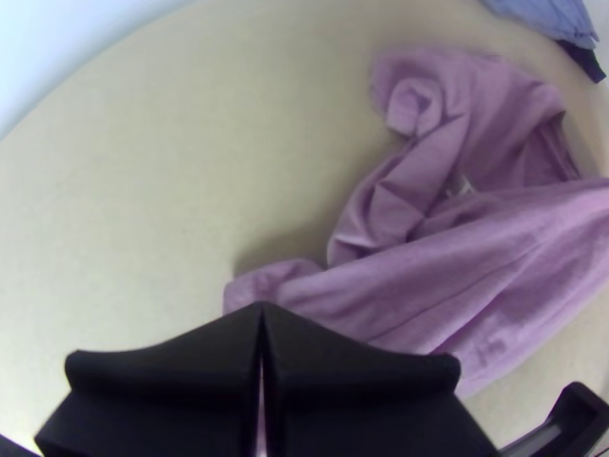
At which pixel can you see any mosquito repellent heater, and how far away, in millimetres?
Mosquito repellent heater not found.
